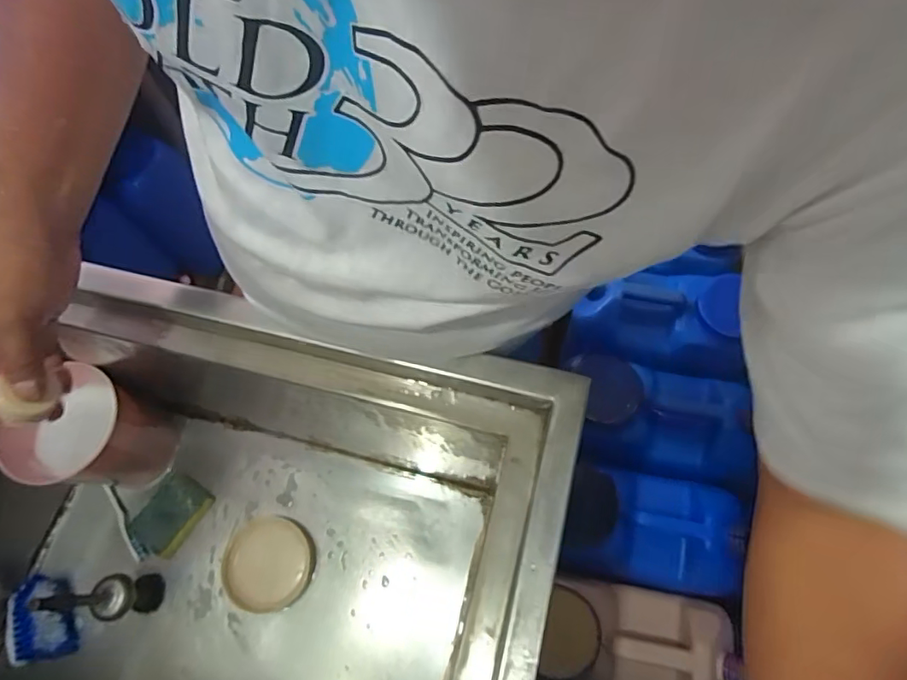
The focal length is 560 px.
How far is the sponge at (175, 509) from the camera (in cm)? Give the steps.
Edge pixels: (196, 480), (138, 553)
Physical size: about 13.3 cm
Apparent size = sqrt((196 - 138)^2 + (553 - 480)^2) = 93 px
Distance from the camera = focal length * physical size / apparent size = 560 * 13.3 / 93 = 80.1 cm
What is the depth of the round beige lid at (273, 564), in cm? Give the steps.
Edge pixels: (268, 515), (268, 613)
Physical size: about 13.7 cm
Apparent size = 613 - 515 = 98 px
Distance from the camera = focal length * physical size / apparent size = 560 * 13.7 / 98 = 78.3 cm
